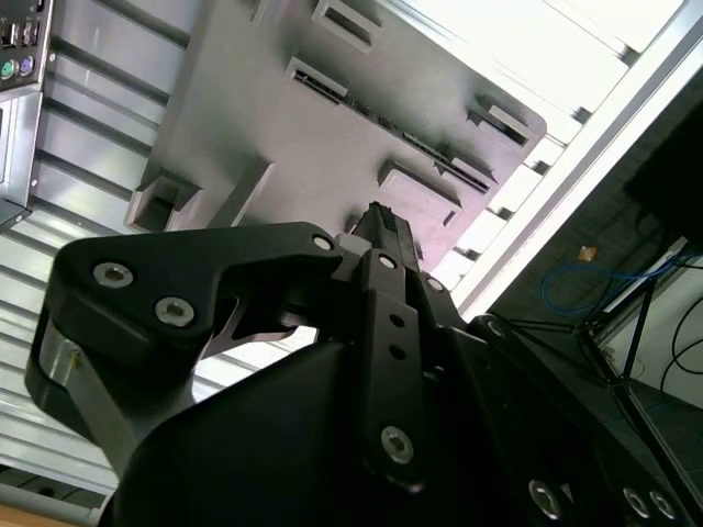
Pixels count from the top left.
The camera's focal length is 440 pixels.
Let me know the depth of the ram seen at <423, 143>. Answer in a sentence.
Answer: The depth at the ram seen at <423, 143> is 10.9 inches.
Let me know the depth of the spot at <400, 221>. Answer in a sentence.
Answer: The depth at the spot at <400, 221> is 6.6 inches.
Let me know the depth of the tray seen at <254, 98>. Answer in a sentence.
Answer: The depth at the tray seen at <254, 98> is 10.7 inches.
Let me know the depth of the spot at <380, 270>. Answer in a sentence.
Answer: The depth at the spot at <380, 270> is 4.7 inches.
Let me know the depth of the spot at <533, 183>. Answer in a sentence.
Answer: The depth at the spot at <533, 183> is 11.8 inches.
Let me know the depth of the spot at <280, 391>. Answer in a sentence.
Answer: The depth at the spot at <280, 391> is 2.9 inches.
Depth check: is the spot at <324, 224> in front of the spot at <614, 407> from the camera's point of view? Answer yes or no.
Answer: Yes
Please report the distance between the lens and the spot at <473, 160>. Answer in a sentence.
Answer: Seen from the camera, the spot at <473, 160> lies at a depth of 11.2 inches.
